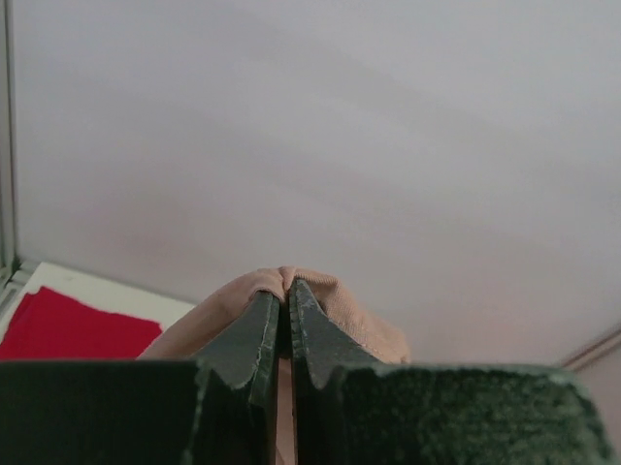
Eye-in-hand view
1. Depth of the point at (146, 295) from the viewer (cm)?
Close to 80.9 cm.
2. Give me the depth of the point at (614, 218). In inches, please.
Somewhere near 28.2 in.
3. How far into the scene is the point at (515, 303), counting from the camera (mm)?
About 867 mm.
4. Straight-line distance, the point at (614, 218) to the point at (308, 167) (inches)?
Looks like 20.9 in.
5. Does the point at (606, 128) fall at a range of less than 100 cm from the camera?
Yes
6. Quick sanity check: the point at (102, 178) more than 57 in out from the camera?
No
